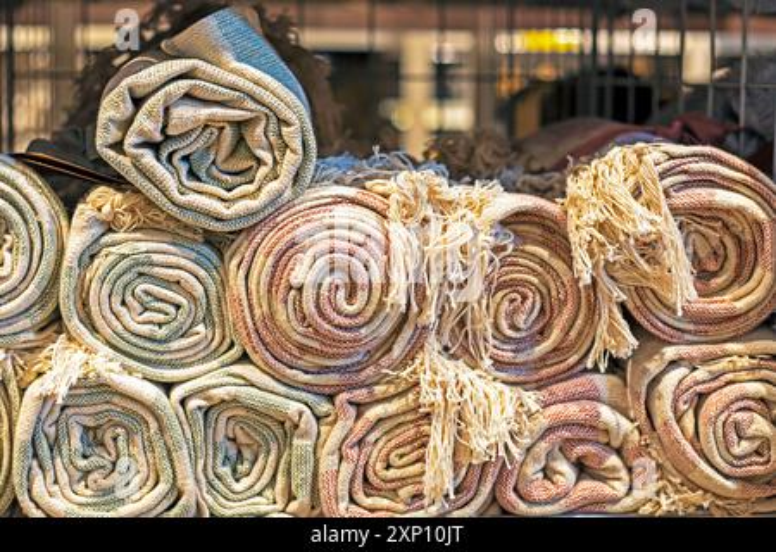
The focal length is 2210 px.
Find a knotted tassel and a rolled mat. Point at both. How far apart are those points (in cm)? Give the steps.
Knotted tassel: at (623, 240), depth ≈ 130.8 cm
Rolled mat: at (211, 125), depth ≈ 128.9 cm
Gap in the image plane ≈ 25.1 cm
Depth gap = 130.8 − 128.9 = 1.9 cm
Total distance = √(gap in the image plane² + depth gap²) = √(25.1² + 1.9²) = 25.2 cm
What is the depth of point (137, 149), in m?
1.280
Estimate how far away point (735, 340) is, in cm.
134.0
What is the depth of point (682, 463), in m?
1.333
